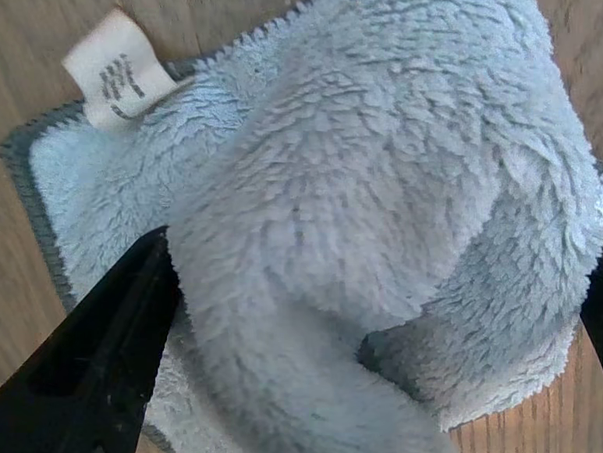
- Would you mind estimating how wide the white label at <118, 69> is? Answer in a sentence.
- The breadth of the white label at <118, 69> is about 0.020 metres.
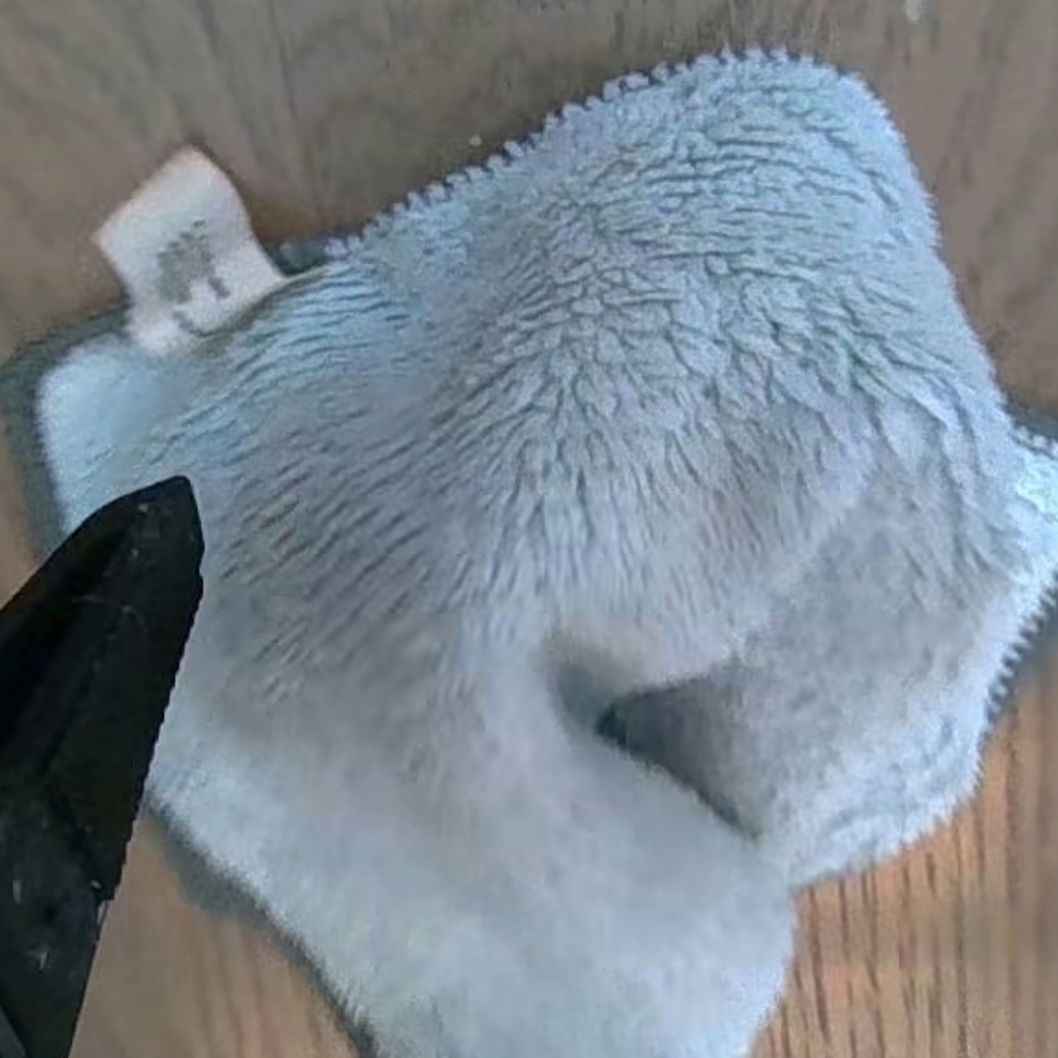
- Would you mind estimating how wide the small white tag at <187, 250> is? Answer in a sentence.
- The breadth of the small white tag at <187, 250> is about 0.019 metres.
